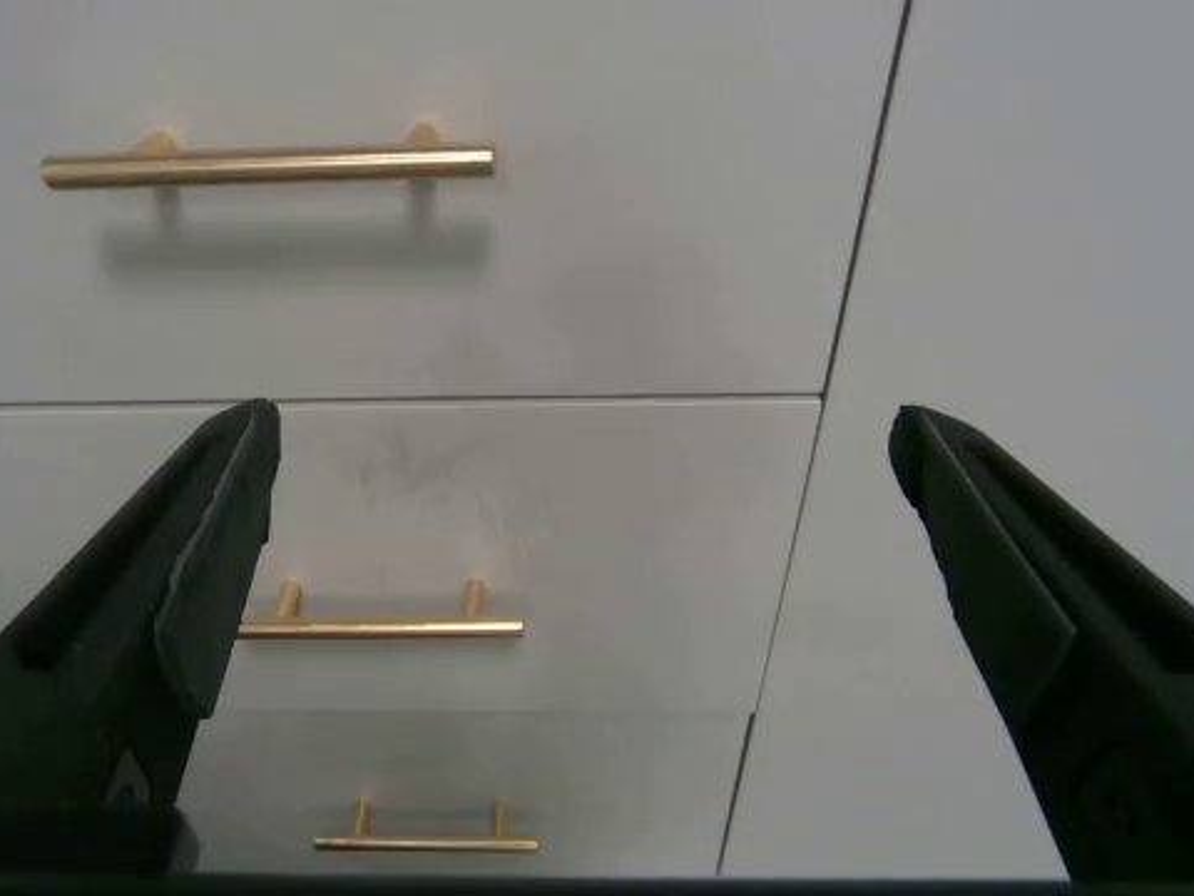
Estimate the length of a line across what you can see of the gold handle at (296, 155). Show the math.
Actual size ≈ 15.1 cm
Edges: (40, 163), (493, 149)
Size in the image = √((493 - 40)² + (163 - 149)²) = 453 px
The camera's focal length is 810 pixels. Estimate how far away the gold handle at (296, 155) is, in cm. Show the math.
Distance from the camera = focal length × actual size / size in the image = 810 × 15.1 / 453 = 27.0 cm
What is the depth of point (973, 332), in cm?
34.8
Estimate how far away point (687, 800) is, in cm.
60.8
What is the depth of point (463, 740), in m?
0.548
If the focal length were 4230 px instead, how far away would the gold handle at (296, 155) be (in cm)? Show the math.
Distance from the camera = focal length × actual size / size in the image = 4230 × 15.1 / 453 = 141.0 cm
